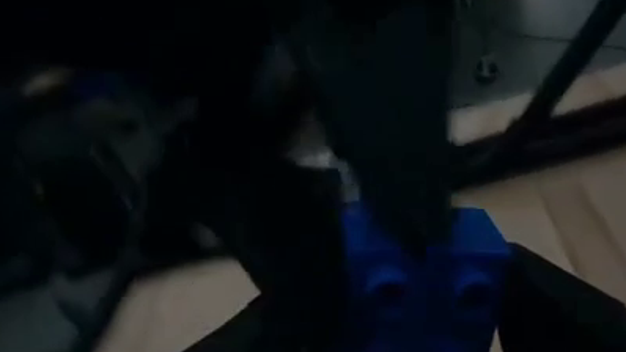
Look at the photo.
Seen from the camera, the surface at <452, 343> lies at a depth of 10 centimeters.
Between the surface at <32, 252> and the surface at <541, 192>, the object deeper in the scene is the surface at <32, 252>.
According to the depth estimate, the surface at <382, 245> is 9 centimeters from the camera.
